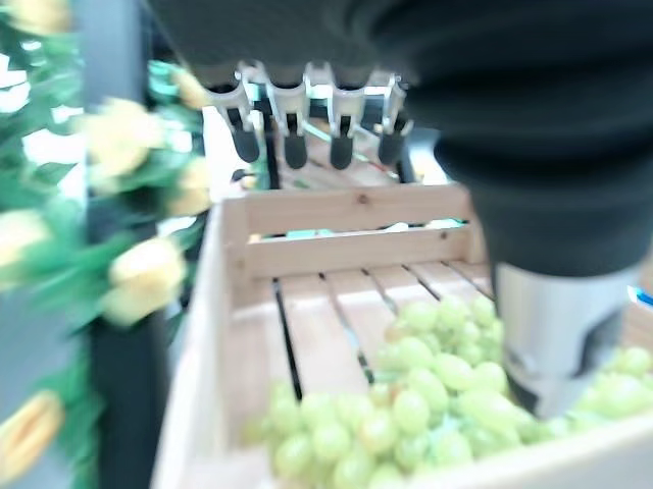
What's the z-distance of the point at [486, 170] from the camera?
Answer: 7.0 cm.
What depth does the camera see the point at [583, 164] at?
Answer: 6.0 cm.
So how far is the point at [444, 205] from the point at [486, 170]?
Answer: 46.2 cm.
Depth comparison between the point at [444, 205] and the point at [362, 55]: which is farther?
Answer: The point at [444, 205].
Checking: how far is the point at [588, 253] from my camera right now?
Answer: 7.3 cm.
